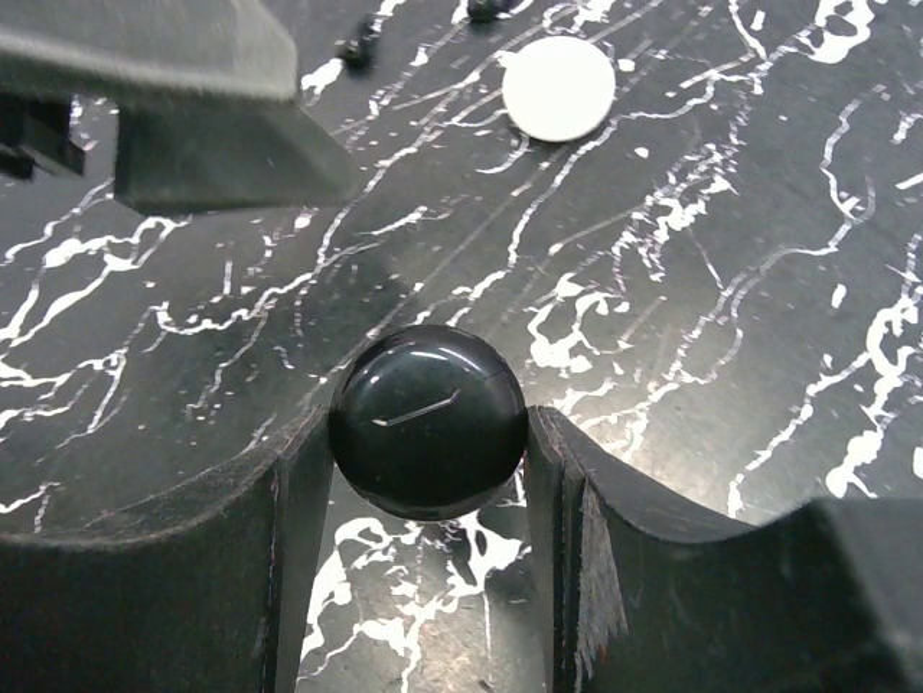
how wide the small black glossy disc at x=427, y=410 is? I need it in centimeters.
~4.8 centimeters
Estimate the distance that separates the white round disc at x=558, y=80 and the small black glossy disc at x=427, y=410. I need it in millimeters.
~192 millimeters
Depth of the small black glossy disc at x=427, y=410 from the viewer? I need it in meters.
~0.132 meters
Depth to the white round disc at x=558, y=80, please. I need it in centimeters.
~25.6 centimeters
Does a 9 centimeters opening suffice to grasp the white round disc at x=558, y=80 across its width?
yes
